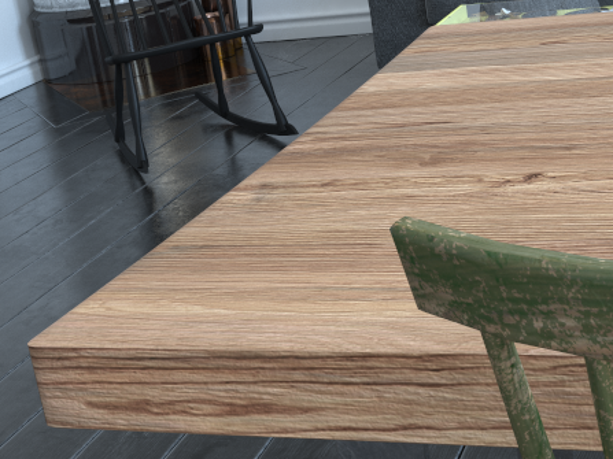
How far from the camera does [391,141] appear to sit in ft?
3.84

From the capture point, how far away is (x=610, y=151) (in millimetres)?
1032

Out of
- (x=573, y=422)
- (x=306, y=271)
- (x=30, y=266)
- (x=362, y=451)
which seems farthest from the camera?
(x=30, y=266)

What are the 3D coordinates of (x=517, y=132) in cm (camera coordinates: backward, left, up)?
(-113, -20, 9)

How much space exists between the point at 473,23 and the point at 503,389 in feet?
3.63

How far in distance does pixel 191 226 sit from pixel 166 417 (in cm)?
25

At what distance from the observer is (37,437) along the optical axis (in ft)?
7.51

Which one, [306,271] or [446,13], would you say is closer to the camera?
[306,271]

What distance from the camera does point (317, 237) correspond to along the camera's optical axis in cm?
93

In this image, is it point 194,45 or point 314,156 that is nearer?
point 314,156

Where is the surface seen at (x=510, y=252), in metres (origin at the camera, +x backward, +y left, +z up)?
(-0.56, -0.10, -0.01)

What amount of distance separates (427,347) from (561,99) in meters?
0.58

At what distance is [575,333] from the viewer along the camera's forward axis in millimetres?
558

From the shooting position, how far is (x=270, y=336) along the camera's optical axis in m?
0.76

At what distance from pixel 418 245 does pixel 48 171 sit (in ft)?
12.0

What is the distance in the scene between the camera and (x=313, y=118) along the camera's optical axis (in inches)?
168

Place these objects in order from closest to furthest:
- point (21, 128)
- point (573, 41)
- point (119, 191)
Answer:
point (573, 41)
point (119, 191)
point (21, 128)

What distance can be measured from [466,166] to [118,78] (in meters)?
3.21

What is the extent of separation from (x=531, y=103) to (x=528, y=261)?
70 cm

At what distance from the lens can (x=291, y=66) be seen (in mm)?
5214

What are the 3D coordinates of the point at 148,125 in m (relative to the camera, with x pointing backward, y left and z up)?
(-4.56, 0.59, 0.39)

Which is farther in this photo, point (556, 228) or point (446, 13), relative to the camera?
point (446, 13)

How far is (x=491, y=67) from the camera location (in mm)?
1403
